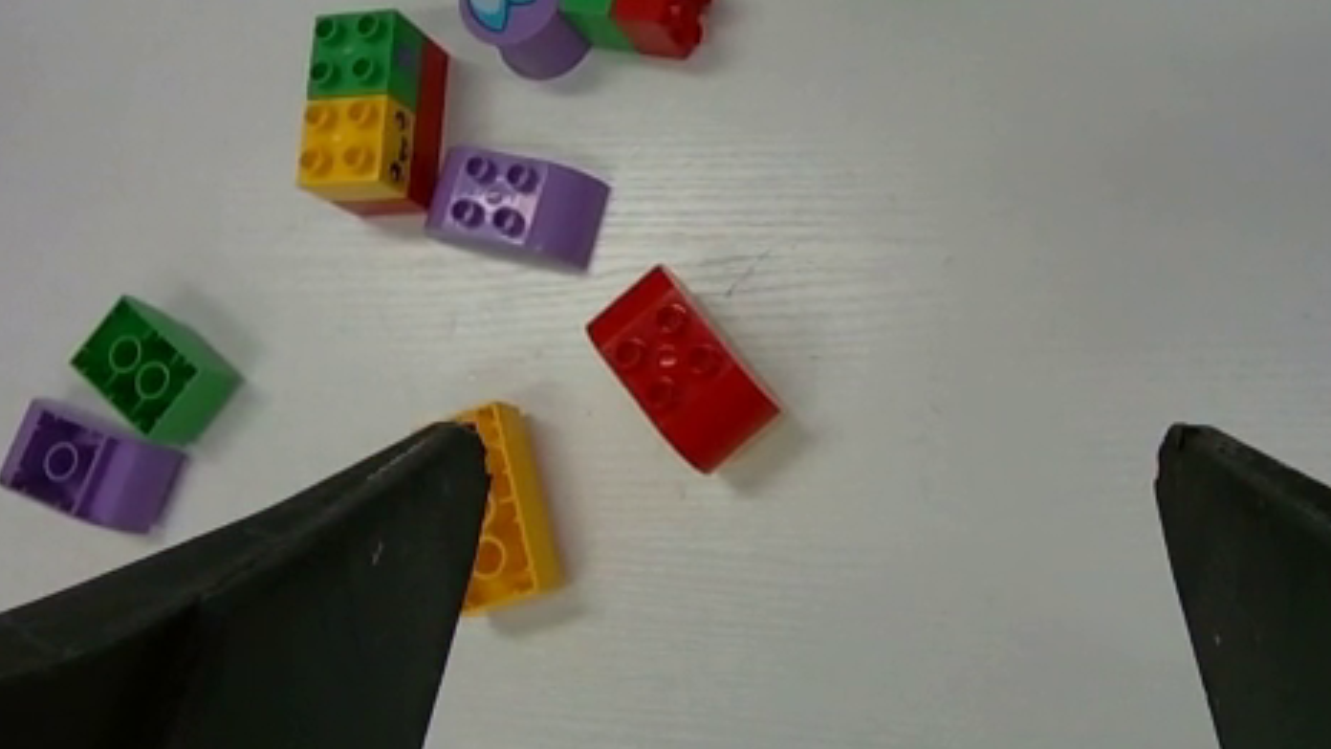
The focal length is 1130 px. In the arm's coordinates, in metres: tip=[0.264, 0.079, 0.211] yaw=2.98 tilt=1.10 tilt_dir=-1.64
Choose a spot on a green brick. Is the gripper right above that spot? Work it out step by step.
Green brick: pixel (164, 380)
Where the gripper would land: (945, 513)
Gap right in the picture ≈ -0.271 m
Gap up in the picture ≈ 0.047 m
Picture right, in the arm's axes = (cos(yaw), sin(yaw)) = (cos(2.98), sin(2.98)) = (-0.987, 0.161)
Picture up, in the arm's axes = (-sin(yaw), cos(yaw)) = (-0.161, -0.987)
Move = gap right · picture right + gap up · picture up = -0.271 · (-0.987, 0.161) + 0.047 · (-0.161, -0.987) = (0.260, -0.090) m
New position = tip + move = (0.264, 0.079) + (0.260, -0.090) = (0.524, -0.011) m
Length of the move = √(0.260² + (-0.090)²) = 0.275 m
Lined up (within 0.02 m)? 0.275 ≥ 0.02, so no
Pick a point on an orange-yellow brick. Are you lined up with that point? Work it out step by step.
Orange-yellow brick: pixel (514, 569)
Where the gripper would land: (945, 513)
Gap right in the picture ≈ -0.136 m
Gap up in the picture ≈ -0.017 m
Picture right, in the arm's axes = (cos(yaw), sin(yaw)) = (cos(2.98), sin(2.98)) = (-0.987, 0.161)
Picture up, in the arm's axes = (-sin(yaw), cos(yaw)) = (-0.161, -0.987)
Move = gap right · picture right + gap up · picture up = -0.136 · (-0.987, 0.161) + (-0.017) · (-0.161, -0.987) = (0.137, -0.005) m
New position = tip + move = (0.264, 0.079) + (0.137, -0.005) = (0.401, 0.074) m
Length of the move = √(0.137² + (-0.005)²) = 0.137 m
Lined up (within 0.02 m)? 0.137 ≥ 0.02, so no
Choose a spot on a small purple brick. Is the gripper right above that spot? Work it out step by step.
Small purple brick: pixel (87, 469)
Where the gripper would land: (945, 513)
Gap right in the picture ≈ -0.299 m
Gap up in the picture ≈ 0.016 m
Picture right, in the arm's axes = (cos(yaw), sin(yaw)) = (cos(2.98), sin(2.98)) = (-0.987, 0.161)
Picture up, in the arm's axes = (-sin(yaw), cos(yaw)) = (-0.161, -0.987)
Move = gap right · picture right + gap up · picture up = -0.299 · (-0.987, 0.161) + 0.016 · (-0.161, -0.987) = (0.293, -0.064) m
New position = tip + move = (0.264, 0.079) + (0.293, -0.064) = (0.557, 0.015) m
Length of the move = √(0.293² + (-0.064)²) = 0.300 m
Lined up (within 0.02 m)? 0.300 ≥ 0.02, so no
